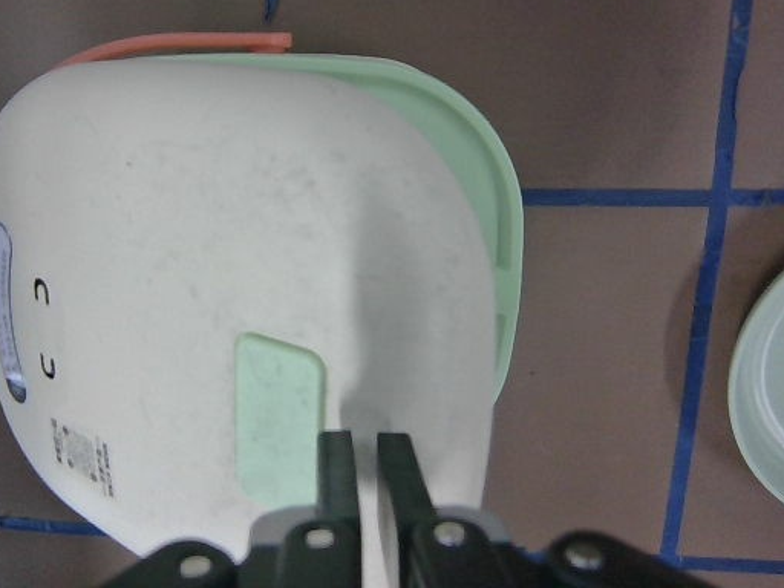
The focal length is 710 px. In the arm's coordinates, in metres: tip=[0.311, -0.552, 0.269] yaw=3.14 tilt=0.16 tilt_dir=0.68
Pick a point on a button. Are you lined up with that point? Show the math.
Button: pixel (279, 412)
Spot straight below the gripper: (369, 436)
Gap right in the image ≈ -0.025 m
Gap up in the image ≈ -0.001 m
Image right, in the arm's axes = (cos(yaw), sin(yaw)) = (cos(3.14), sin(3.14)) = (-1.000, 0.002)
Image up, in the arm's axes = (-sin(yaw), cos(yaw)) = (-0.002, -1.000)
Move = gap right · image right + gap up · image up = -0.025 · (-1.000, 0.002) + (-0.001) · (-0.002, -1.000) = (0.025, 0.001) m
New position = tip + move = (0.311, -0.552) + (0.025, 0.001) = (0.336, -0.551) m
Length of the move = √(0.025² + 0.001²) = 0.025 m
Lined up (within 0.02 m)? 0.025 ≥ 0.02, so no
